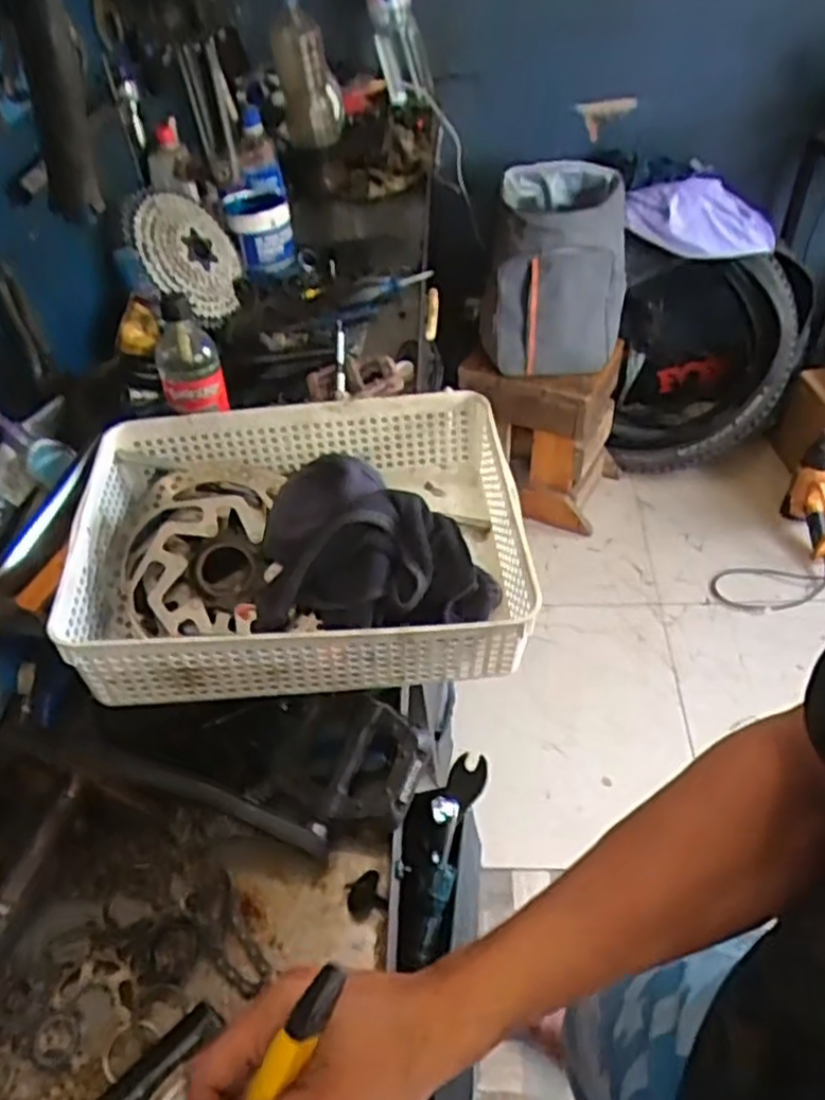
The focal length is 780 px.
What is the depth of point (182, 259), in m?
1.090
